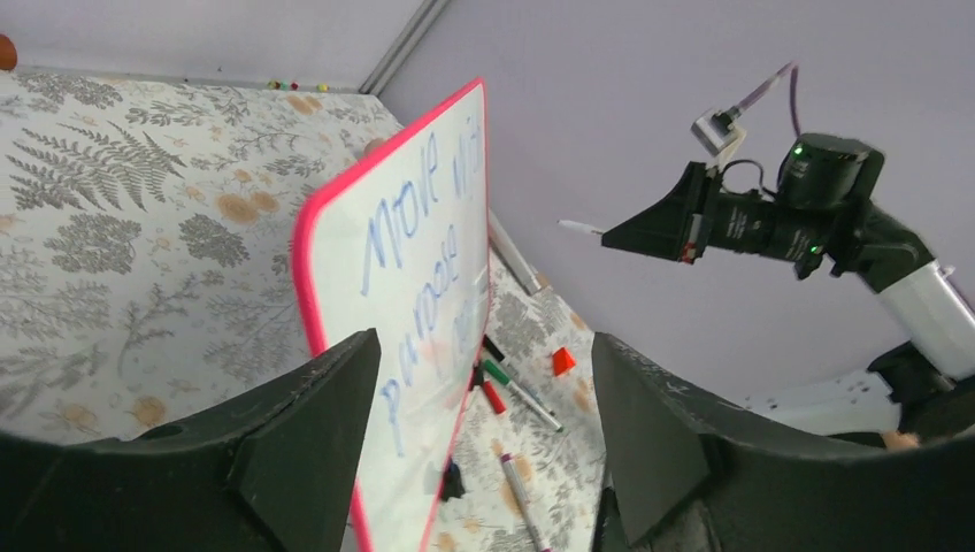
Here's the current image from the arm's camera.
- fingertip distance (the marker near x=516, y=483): 42.0 cm
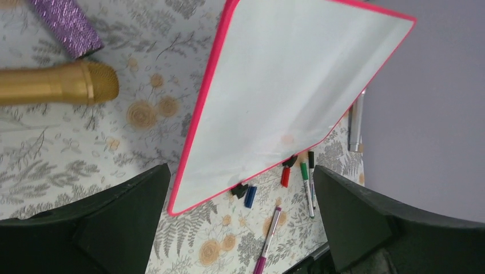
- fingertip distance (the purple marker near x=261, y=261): 38.2 cm
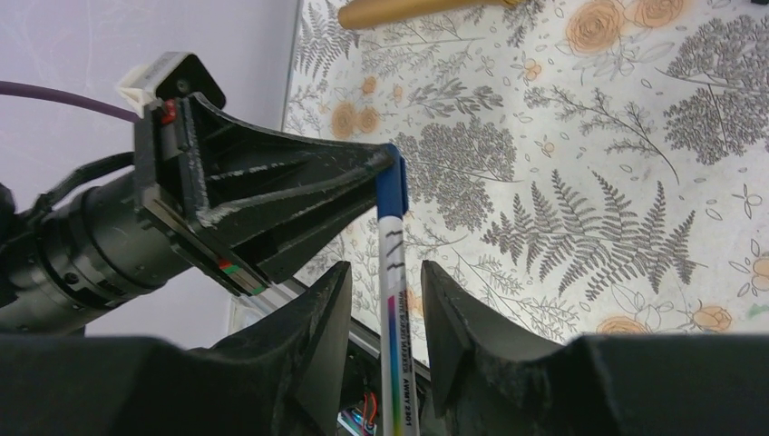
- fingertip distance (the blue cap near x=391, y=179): 4.3 cm
